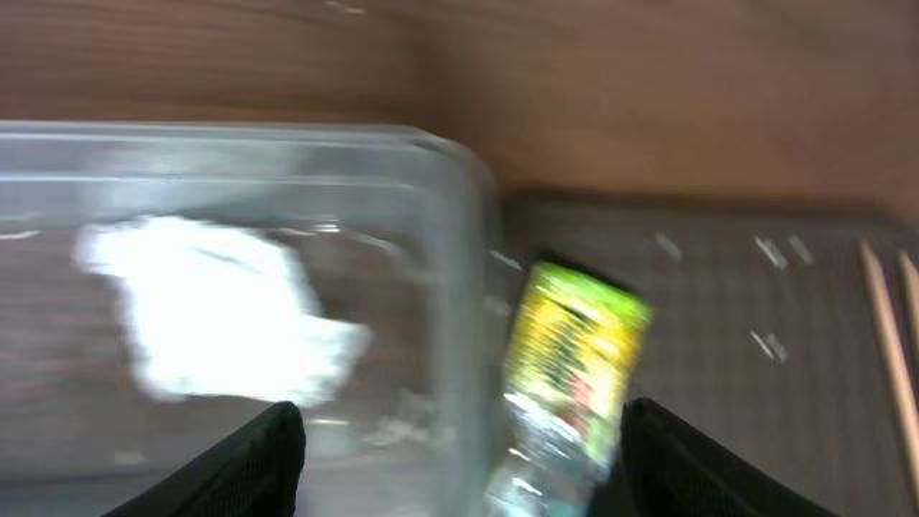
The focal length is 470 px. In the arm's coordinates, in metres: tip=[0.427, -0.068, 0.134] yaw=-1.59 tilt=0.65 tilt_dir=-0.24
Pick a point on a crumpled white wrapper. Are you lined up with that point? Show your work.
Crumpled white wrapper: pixel (216, 312)
Spot straight below the gripper: (415, 375)
Offset right in the image ≈ -0.088 m
Offset up in the image ≈ 0.028 m
Image right, in the arm's axes = (cos(yaw), sin(yaw)) = (cos(-1.59), sin(-1.59)) = (-0.019, -1.000)
Image up, in the arm's axes = (-sin(yaw), cos(yaw)) = (1.000, -0.019)
Move = offset right × image right + offset up × image up = -0.088 × (-0.019, -1.000) + 0.028 × (1.000, -0.019) = (0.030, 0.087) m
Target = tip + move = (0.427, -0.068) + (0.030, 0.087) = (0.457, 0.019) m
Length of the move = √(0.030² + 0.087²) = 0.092 m
Lined up (within 0.02 m)? 0.092 ≥ 0.02, so no
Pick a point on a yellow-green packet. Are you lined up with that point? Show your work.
Yellow-green packet: pixel (577, 352)
Spot straight below the gripper: (415, 375)
Offset right in the image ≈ 0.081 m
Offset up in the image ≈ 0.012 m
Image right, in the arm's axes = (cos(yaw), sin(yaw)) = (cos(-1.59), sin(-1.59)) = (-0.019, -1.000)
Image up, in the arm's axes = (-sin(yaw), cos(yaw)) = (1.000, -0.019)
Move = offset right × image right + offset up × image up = 0.081 × (-0.019, -1.000) + 0.012 × (1.000, -0.019) = (0.010, -0.081) m
Target = tip + move = (0.427, -0.068) + (0.010, -0.081) = (0.437, -0.149) m
Length of the move = √(0.010² + (-0.081)²) = 0.082 m
Lined up (within 0.02 m)? 0.082 ≥ 0.02, so no
